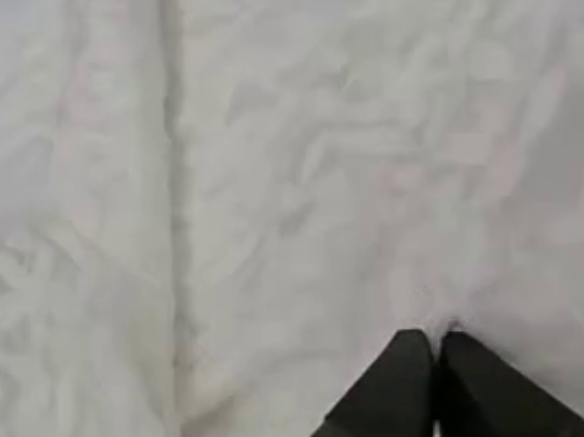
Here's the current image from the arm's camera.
Q1. Identify the one closer to the camera: the spot at pixel (123,364) or the spot at pixel (179,132). Answer in JSON.
A1. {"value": "spot at pixel (123,364)"}

Q2. depth from camera for the spot at pixel (106,323)
Answer in m. Answer in JSON.
A2. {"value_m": 0.263}

Q3. What depth would a depth sensor at the camera report for the spot at pixel (190,272)? Answer in m. Answer in JSON.
A3. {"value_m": 0.268}

Q4. How far into the scene is the spot at pixel (160,132), counting from the camera? Answer in m. Answer in JSON.
A4. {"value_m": 0.298}

Q5. What distance separates the spot at pixel (160,132) from the spot at pixel (179,132)? Answer in m. Answer in JSON.
A5. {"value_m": 0.009}

